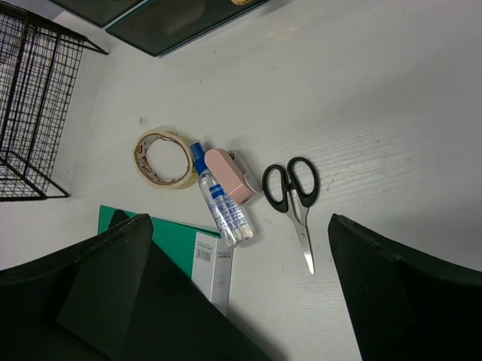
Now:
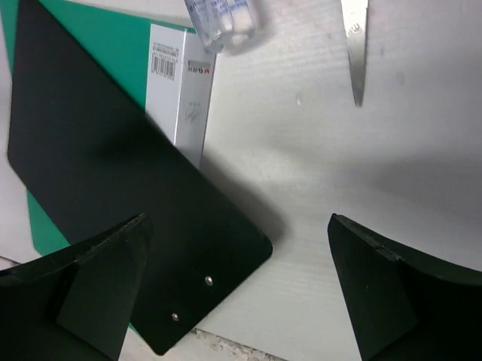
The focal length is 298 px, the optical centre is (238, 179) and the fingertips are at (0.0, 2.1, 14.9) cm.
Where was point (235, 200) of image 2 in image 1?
[251, 338]
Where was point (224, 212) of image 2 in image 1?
[245, 347]
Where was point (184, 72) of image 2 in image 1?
[216, 258]
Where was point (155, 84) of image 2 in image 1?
[198, 264]
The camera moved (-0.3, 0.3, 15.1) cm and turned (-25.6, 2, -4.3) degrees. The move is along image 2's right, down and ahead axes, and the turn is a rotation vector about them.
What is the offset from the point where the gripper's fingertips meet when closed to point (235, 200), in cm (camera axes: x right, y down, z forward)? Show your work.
Same point in image 1: (251, 338)
Lens distortion: small
With the camera's turn undone = (251, 338) rotated by (25.6, -2, 4.3) degrees = (234, 192)
Shift in y = 192 - 200 = -8 px, too small to triangulate
Estimated depth ≈ 22.0 cm
Right of the camera = (x - centre x) · depth / focal length = (235 - 238) · 22.0 / 298 = -0.2 cm
Down from the camera = (y - centre y) · depth / focal length = (200 - 179) · 22.0 / 298 = 1.6 cm
From the fingertips = (right, down, depth) - fingertips = (-0.2, 1.6, 22.0) - (0.0, 2.1, 14.9) = (-0.2, -0.5, 7.1) cm
Between the fingers? no
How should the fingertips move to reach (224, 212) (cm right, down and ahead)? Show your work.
Same point in image 1: (245, 347)
Lens distortion: small, but the parallax is too slight for a reliable depth
Estimated depth ≈ 20.3 cm
Right of the camera = (x - centre x) · depth / focal length = (224 - 238) · 20.3 / 298 = -1.0 cm
Down from the camera = (y - centre y) · depth / focal length = (212 - 179) · 20.3 / 298 = 2.2 cm
From the fingertips = (right, down, depth) - fingertips = (-1.0, 2.2, 20.3) - (0.0, 2.1, 14.9) = (-1.0, 0.1, 5.4) cm
Between the fingers? no
